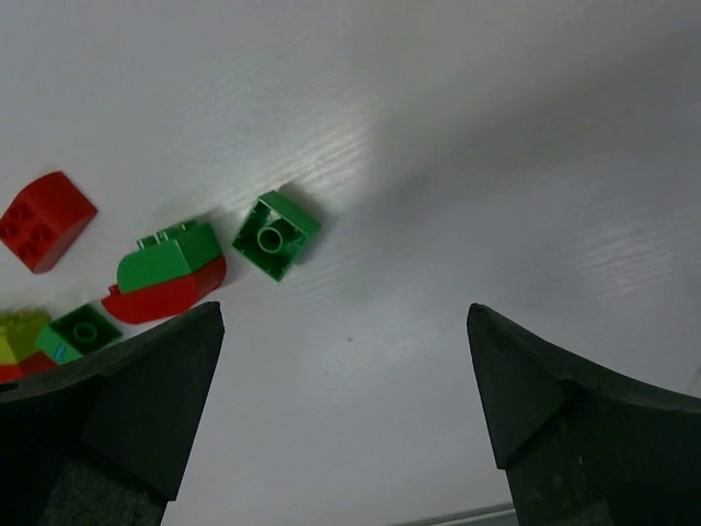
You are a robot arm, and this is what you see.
If the red lego at <49, 213> were turned to face toward the small green lego at <276, 232>, which way would it face in the image, left or right?
=> right
Copying the photo's arrangement of the red lego at <49, 213> and the small green brick at <183, 247> onto a shelf, which side would the red lego at <49, 213> occupy, right or left?
=> left
